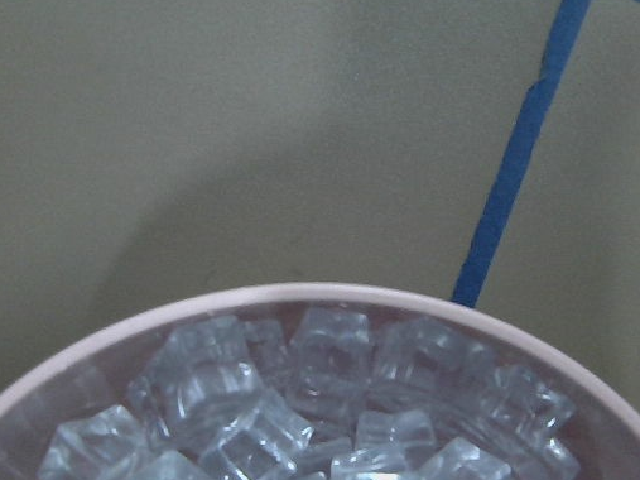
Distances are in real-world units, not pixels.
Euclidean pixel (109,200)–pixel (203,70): 6 cm
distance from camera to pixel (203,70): 21 cm
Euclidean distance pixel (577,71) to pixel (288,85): 11 cm
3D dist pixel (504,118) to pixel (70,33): 16 cm
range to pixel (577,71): 21 cm
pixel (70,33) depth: 21 cm
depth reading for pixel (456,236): 22 cm
